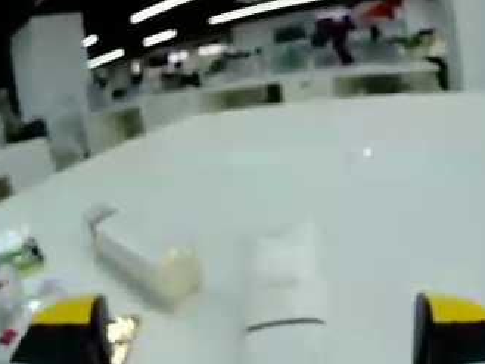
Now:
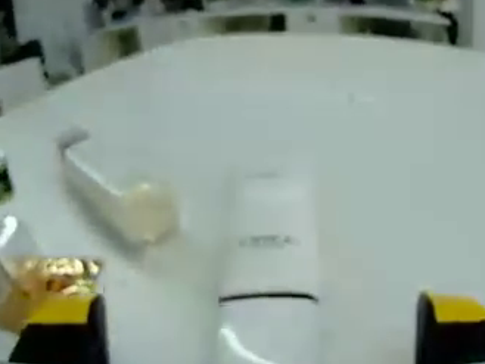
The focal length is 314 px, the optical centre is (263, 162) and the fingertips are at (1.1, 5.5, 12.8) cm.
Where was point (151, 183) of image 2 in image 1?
[178, 248]
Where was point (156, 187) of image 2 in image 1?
[184, 250]
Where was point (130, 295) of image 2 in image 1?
[166, 340]
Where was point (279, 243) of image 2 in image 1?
[291, 284]
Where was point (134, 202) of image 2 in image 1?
[166, 264]
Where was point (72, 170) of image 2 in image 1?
[104, 241]
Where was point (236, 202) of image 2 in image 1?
[253, 257]
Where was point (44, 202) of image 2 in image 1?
[79, 271]
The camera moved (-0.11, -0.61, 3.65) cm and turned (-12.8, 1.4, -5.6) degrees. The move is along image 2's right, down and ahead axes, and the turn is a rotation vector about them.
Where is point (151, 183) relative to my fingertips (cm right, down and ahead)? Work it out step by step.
Match in image 1: (178, 248)
Lens distortion: small
Without the rotation = (178, 248) rotated by (12.8, -1.4, 5.6) degrees = (168, 167)
Shift in x = 168 - 151 = 17 px
Pixels from centre = 168 - 263 = -95 px
Depth = (focal length * move right - pixels from centre * move ahead) / shift = (314 * (-0.11) - (-95) * 3.65) / 17 = (-34.54 - (-346.75)) / 17 = 312.21 / 17 = 18.4 cm
Right of the camera ~ -6.9 cm
Down from the camera ~ 1.3 cm
From the fingertips = (right, down, depth) - fingertips = (-6.9, 1.3, 18.4) - (1.1, 5.5, 12.8) = (-8.0, -4.2, 5.6) cm
If I closed now, would that point be between the fingertips? no
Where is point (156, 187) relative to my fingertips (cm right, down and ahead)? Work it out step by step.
Match in image 1: (184, 250)
Lens distortion: too large to triangulate
Depth ~ 17.9 cm
Right of the camera ~ -6.4 cm
Down from the camera ~ 1.5 cm
From the fingertips = (right, down, depth) - fingertips = (-6.4, 1.5, 17.9) - (1.1, 5.5, 12.8) = (-7.5, -4.0, 5.1) cm
If I closed now, would that point be between the fingertips? no
